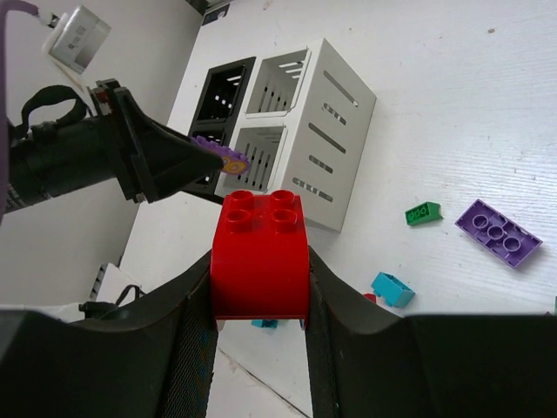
**Question:** If the gripper traveled in a straight line from the camera to each object, which trip would be longer, the green brick at 426,212 or the glossy red plastic two-by-two brick at 259,259?
**Answer:** the green brick

**Question:** If you tore the picture into two strips with a vertical tear separating the glossy red plastic two-by-two brick at 259,259 from the green brick at 426,212, which strip would the green brick at 426,212 be on, the left or right strip?
**Answer:** right

**Question:** After rotating the image 360 degrees, does the green brick at 426,212 appear to the left of the glossy red plastic two-by-two brick at 259,259?
**Answer:** no

